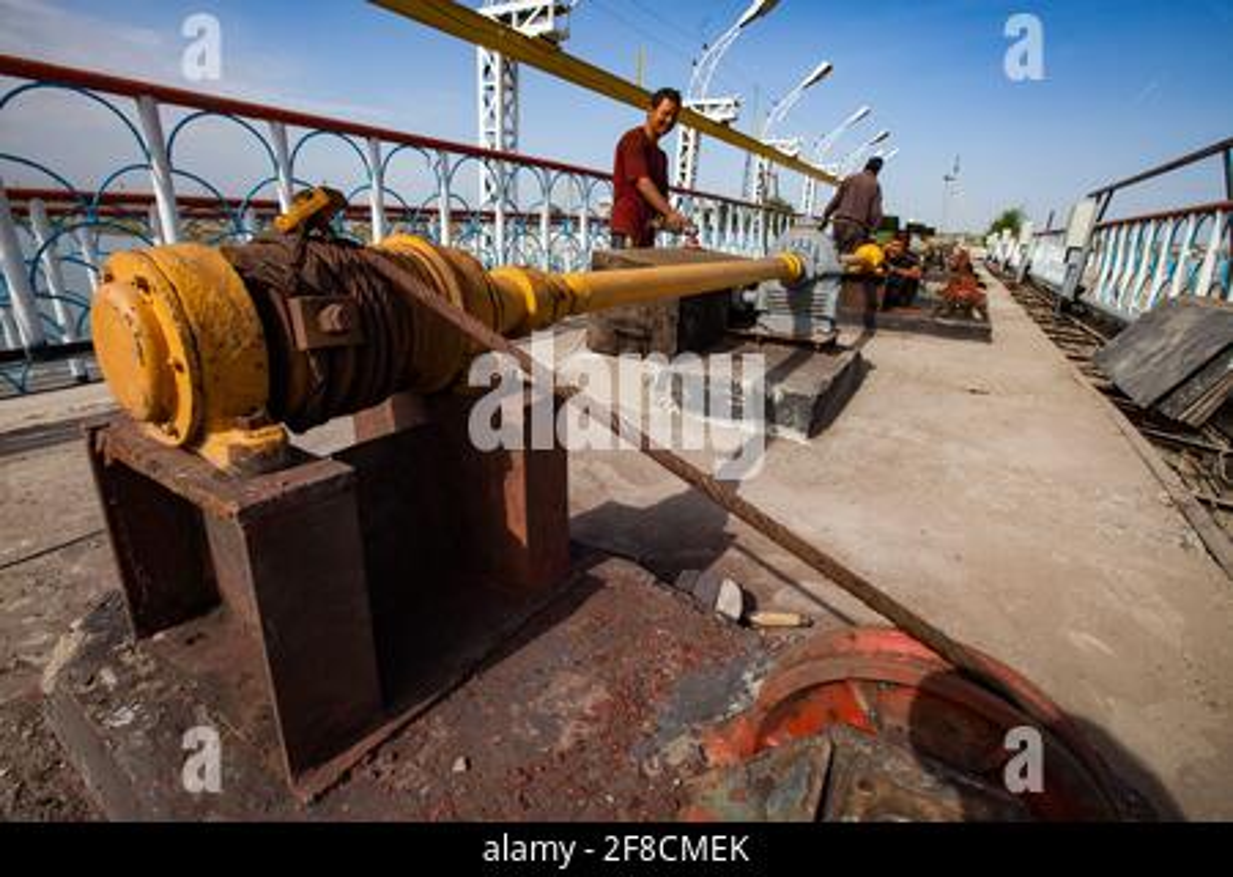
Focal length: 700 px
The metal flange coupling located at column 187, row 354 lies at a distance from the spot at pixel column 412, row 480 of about 68.5 cm.
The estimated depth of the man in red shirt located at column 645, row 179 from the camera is 364.0 cm.
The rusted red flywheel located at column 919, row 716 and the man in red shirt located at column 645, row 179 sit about 308.8 cm from each other.
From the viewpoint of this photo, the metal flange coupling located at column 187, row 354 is 98.6 cm away.
